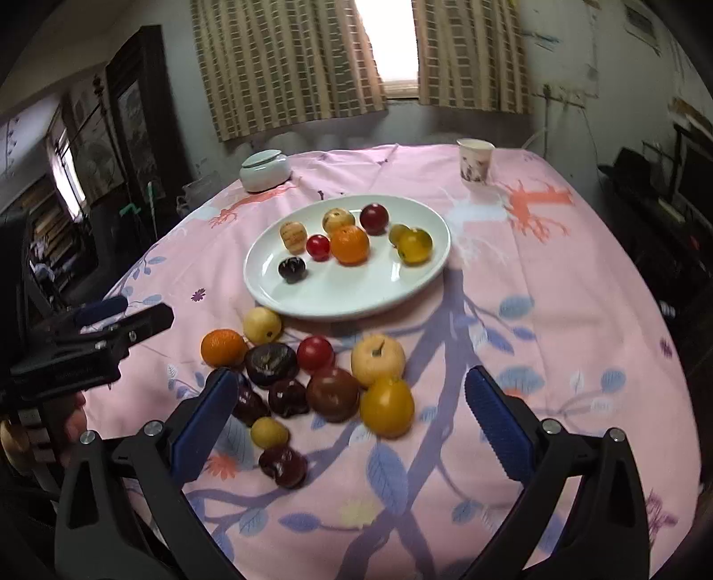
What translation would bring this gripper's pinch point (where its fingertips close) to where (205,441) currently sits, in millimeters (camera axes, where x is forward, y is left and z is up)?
(-56, 51, -14)

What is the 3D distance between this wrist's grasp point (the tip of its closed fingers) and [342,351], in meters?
0.119

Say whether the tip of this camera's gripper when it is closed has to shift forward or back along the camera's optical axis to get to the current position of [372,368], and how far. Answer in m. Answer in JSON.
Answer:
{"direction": "forward", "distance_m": 0.071}

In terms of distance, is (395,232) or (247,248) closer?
(395,232)

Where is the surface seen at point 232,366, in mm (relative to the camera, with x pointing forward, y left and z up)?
(235, 113, -71)

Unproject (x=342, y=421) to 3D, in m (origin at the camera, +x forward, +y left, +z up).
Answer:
(0.196, 0.008, -0.100)

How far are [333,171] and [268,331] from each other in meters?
0.499

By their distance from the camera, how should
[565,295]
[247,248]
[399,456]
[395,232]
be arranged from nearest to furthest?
[399,456] → [565,295] → [395,232] → [247,248]

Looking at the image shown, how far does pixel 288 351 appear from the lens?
230 millimetres

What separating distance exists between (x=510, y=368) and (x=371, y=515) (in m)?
0.156

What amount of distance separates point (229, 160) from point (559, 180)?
1.616m

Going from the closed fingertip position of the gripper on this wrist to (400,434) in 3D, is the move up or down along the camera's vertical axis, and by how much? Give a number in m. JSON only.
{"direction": "down", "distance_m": 0.062}

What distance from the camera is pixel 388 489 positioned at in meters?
0.150

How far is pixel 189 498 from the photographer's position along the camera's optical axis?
0.137m

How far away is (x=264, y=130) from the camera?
1228 mm

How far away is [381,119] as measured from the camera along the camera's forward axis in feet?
3.486

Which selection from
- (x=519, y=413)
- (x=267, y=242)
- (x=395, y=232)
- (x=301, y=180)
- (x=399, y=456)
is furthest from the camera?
(x=301, y=180)

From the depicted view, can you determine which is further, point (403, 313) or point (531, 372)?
point (403, 313)

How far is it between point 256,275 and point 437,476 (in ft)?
0.949

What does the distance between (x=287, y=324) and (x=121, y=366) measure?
254 mm

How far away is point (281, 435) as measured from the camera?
179mm

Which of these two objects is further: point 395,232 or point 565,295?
point 395,232

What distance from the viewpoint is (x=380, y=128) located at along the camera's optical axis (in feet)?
3.579

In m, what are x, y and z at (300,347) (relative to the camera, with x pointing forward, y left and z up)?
(0.230, 0.045, -0.047)

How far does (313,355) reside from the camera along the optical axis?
0.223 metres

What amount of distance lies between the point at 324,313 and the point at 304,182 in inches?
18.18

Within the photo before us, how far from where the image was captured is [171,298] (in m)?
0.360
